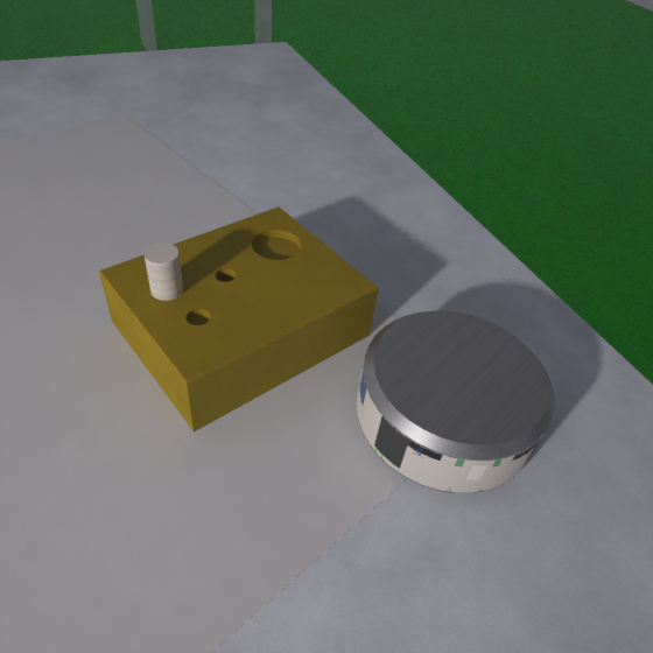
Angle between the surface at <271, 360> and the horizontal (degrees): 90
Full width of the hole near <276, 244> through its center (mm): 27
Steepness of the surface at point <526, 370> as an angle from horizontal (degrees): 0
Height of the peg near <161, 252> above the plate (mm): 22
